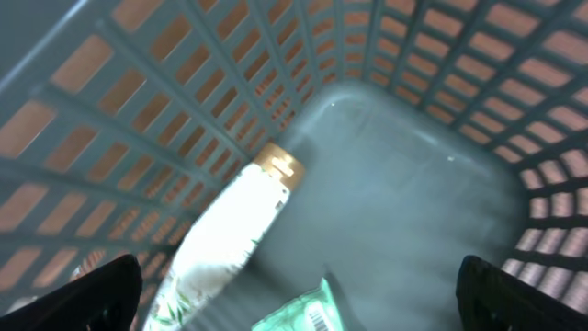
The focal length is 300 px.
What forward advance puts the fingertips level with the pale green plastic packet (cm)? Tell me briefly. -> 10.7 cm from the fingertips.
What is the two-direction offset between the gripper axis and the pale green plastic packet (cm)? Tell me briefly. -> 1.3 cm right and 15.9 cm down, then it's aligned.
